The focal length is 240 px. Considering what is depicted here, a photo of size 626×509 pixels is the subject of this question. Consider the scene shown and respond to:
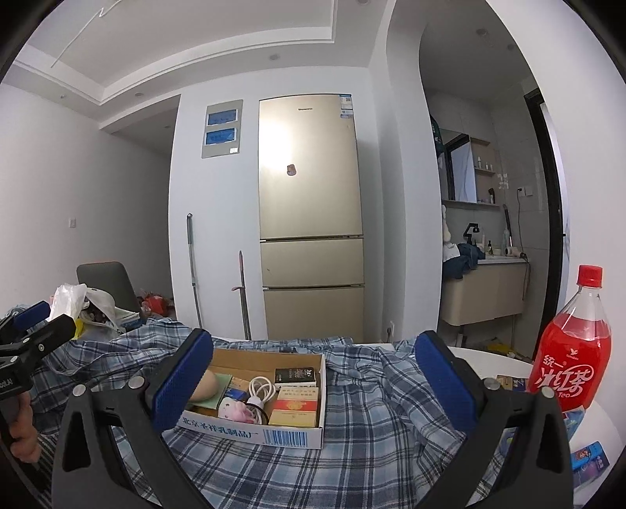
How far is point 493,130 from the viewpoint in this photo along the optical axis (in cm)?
154.3

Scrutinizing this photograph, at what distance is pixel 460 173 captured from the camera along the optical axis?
5.535 ft

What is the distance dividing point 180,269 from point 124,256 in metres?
1.493

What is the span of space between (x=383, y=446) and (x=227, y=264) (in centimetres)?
171.1

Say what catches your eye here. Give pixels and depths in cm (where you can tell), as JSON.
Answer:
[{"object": "red-and-gold carton", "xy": [294, 407], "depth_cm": 27.0}, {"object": "black packet", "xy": [295, 375], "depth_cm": 35.4}, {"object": "desk", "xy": [493, 360], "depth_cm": 34.8}, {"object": "coiled white cable", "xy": [261, 390]}]

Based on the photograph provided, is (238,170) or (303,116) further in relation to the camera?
(238,170)

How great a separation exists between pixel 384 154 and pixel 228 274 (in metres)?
1.455

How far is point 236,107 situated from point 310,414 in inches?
82.41

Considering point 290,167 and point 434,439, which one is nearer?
point 434,439

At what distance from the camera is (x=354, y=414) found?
10.86 inches

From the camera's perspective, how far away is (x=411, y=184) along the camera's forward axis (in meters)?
1.233

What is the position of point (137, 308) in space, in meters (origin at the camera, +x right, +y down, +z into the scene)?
(-0.935, 0.251, 1.026)

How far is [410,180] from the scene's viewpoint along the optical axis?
1232 millimetres

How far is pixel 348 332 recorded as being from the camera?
1239 millimetres

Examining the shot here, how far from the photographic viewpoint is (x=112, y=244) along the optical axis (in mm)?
2193

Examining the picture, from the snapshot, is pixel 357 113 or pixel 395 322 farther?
pixel 357 113

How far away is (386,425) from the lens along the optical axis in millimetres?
247

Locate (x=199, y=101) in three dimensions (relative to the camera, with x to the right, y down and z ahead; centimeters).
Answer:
(-99.8, -141.9, 161.7)
